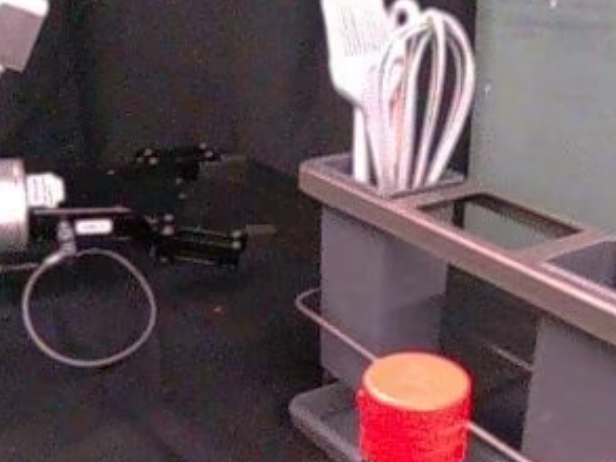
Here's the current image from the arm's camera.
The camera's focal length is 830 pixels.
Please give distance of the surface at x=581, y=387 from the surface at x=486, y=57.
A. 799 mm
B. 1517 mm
A
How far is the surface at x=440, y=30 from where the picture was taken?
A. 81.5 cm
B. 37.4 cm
B
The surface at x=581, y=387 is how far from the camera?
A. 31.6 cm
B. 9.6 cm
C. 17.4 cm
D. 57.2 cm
A
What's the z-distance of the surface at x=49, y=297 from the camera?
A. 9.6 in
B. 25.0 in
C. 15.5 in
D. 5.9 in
B
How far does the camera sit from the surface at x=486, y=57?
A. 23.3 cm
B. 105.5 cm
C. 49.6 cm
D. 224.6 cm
B
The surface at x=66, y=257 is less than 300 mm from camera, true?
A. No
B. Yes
A
